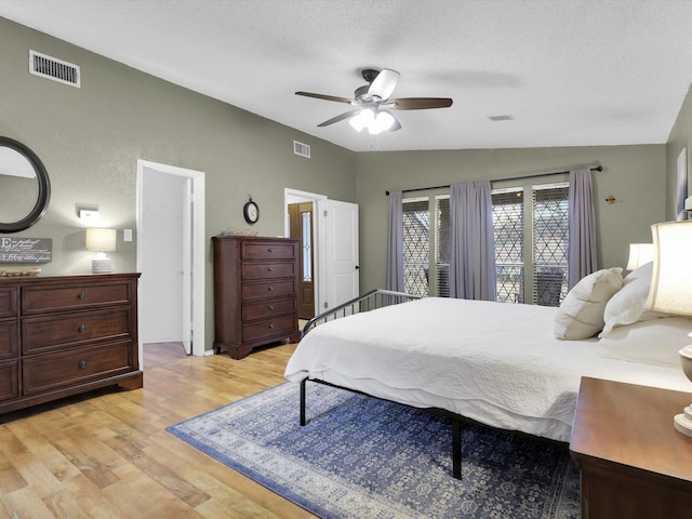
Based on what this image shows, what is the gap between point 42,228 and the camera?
9.99 ft

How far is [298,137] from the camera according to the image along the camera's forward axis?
17.7 feet

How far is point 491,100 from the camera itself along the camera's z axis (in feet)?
11.5

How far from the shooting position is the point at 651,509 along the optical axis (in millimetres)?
882

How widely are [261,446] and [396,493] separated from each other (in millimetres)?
859

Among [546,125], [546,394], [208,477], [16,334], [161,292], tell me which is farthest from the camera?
[161,292]

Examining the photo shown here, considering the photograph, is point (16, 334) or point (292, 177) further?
point (292, 177)

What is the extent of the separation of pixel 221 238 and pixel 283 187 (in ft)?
4.29

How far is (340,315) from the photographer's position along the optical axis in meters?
5.90

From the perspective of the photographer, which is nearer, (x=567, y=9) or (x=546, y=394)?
(x=546, y=394)

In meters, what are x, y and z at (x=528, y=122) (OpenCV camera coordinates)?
(1.91, -1.44, 4.05)

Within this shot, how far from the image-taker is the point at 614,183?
4.51 metres

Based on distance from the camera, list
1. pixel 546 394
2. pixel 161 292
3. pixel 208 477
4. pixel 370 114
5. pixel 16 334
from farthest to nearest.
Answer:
pixel 161 292 → pixel 370 114 → pixel 16 334 → pixel 208 477 → pixel 546 394

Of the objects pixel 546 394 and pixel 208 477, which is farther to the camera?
pixel 208 477

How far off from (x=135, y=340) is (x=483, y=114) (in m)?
3.89

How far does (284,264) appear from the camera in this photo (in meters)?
4.64

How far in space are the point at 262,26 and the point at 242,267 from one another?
2.30 metres

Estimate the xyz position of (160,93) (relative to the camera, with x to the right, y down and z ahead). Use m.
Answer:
(-1.83, -1.64, 3.81)

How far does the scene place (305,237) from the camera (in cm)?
683

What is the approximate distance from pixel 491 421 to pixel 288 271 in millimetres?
3272

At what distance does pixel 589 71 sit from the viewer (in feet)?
8.85

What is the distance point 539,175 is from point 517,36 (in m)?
3.00

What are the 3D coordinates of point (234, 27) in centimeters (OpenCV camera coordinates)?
(-78, -162, 270)
